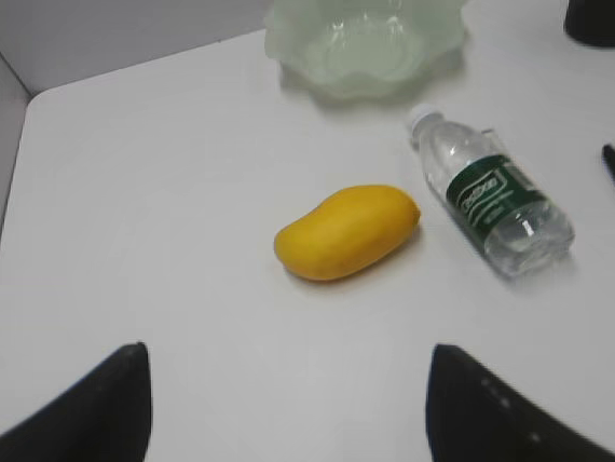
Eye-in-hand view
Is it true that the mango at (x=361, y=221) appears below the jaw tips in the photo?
No.
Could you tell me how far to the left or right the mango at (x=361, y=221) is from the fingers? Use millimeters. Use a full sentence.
To line the gripper up with the mango at (x=361, y=221), it needs to move 63 mm right.
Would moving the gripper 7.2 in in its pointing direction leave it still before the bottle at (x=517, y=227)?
yes
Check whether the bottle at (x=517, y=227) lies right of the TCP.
yes
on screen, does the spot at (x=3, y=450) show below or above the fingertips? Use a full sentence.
The spot at (x=3, y=450) appears below the fingertips in the image.
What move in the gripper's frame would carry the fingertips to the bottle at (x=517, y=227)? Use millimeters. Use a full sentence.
The TCP reaches the bottle at (x=517, y=227) after a tool-frame translation of 166 mm right, 50 mm down and 256 mm forward.
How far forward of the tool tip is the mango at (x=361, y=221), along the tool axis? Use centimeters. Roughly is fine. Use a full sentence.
Depth-wise, along the approach, the mango at (x=361, y=221) lies in front of the fingers by 29 cm.
